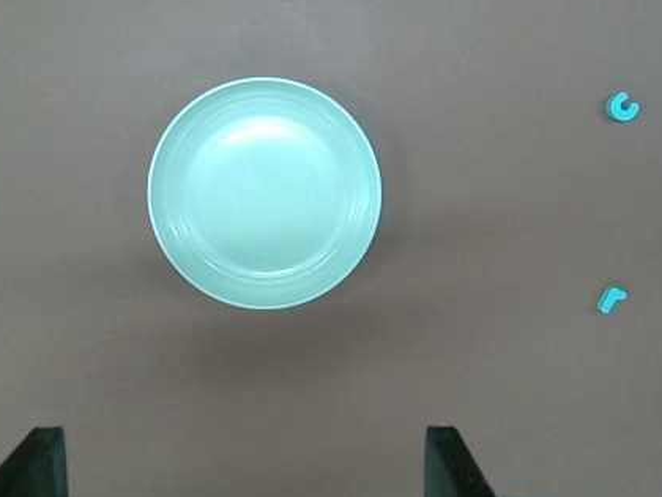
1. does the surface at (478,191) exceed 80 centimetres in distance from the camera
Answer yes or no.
No.
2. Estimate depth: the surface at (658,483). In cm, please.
62.8 centimetres.
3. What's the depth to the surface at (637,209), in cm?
57.2 centimetres.
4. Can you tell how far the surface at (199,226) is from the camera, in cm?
52.7 centimetres.
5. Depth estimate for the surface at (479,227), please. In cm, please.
56.2 centimetres.
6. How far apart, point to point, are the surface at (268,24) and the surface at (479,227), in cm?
25.9 centimetres.
